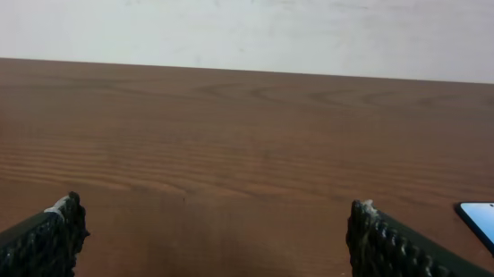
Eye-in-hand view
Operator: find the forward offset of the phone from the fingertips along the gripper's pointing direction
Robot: 15 cm.
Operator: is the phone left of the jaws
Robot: No.
